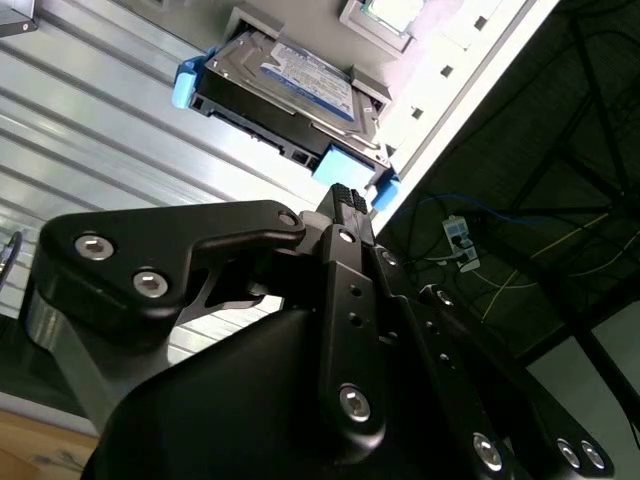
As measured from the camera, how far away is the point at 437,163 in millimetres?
1220

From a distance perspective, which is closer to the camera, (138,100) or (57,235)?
(57,235)

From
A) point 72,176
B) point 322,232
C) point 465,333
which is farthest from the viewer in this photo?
point 72,176

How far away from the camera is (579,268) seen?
1.395 meters

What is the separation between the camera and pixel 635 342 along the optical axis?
1.270m

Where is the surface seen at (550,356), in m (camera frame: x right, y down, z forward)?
(0.916, 0.468, 1.549)

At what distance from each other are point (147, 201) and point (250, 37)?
0.213m

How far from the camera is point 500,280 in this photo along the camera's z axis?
1442 millimetres

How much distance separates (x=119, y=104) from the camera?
0.338 m

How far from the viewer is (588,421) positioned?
51.50 inches

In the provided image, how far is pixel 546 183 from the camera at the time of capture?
47.98 inches

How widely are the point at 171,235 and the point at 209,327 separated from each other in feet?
1.428

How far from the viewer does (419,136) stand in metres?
0.348

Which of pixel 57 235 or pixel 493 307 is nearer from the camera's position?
pixel 57 235

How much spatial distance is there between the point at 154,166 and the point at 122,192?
4.8 centimetres

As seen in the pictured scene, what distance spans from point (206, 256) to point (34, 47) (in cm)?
34.0

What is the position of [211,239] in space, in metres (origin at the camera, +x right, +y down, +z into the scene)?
(-0.025, 0.000, 0.091)

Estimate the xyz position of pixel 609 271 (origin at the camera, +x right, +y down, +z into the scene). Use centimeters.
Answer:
(103.8, 12.0, 139.8)

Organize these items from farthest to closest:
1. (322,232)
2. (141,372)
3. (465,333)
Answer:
(322,232)
(465,333)
(141,372)

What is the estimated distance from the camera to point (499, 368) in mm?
99

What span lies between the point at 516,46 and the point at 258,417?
34.1 cm

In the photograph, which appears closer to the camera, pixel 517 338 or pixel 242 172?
pixel 242 172

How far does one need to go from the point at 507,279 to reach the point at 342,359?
5.048 feet
